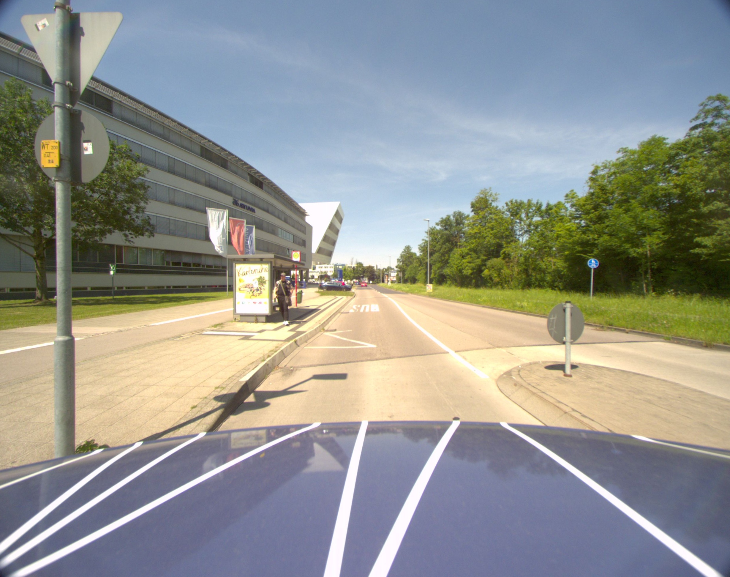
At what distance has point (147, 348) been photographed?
6295 millimetres

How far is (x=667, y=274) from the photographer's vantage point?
17237 mm

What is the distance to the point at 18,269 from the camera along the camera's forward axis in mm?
19878

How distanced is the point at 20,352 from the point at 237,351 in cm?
441

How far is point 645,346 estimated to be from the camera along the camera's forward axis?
308 inches

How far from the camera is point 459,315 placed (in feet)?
46.4

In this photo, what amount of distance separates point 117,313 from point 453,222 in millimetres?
58934

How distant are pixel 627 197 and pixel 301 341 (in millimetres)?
27675

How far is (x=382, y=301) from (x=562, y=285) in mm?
18204

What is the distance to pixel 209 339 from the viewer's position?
24.1ft

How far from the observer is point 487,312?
636 inches

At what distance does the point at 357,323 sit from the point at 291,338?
167 inches

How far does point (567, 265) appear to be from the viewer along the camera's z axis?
22.4 metres

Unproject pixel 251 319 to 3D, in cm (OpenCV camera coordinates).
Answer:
(-388, 105, 931)

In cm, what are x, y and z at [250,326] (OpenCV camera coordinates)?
(-398, 133, 941)

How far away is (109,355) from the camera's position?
570 cm

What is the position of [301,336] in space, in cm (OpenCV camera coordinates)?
(-190, 143, 812)

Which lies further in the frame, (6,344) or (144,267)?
(144,267)

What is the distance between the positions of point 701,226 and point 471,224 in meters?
32.4

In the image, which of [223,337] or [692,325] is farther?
[692,325]

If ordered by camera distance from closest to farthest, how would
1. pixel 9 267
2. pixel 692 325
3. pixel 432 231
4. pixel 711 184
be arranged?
pixel 692 325, pixel 711 184, pixel 9 267, pixel 432 231

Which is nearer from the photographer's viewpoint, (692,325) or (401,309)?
(692,325)

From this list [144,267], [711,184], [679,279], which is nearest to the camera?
[711,184]
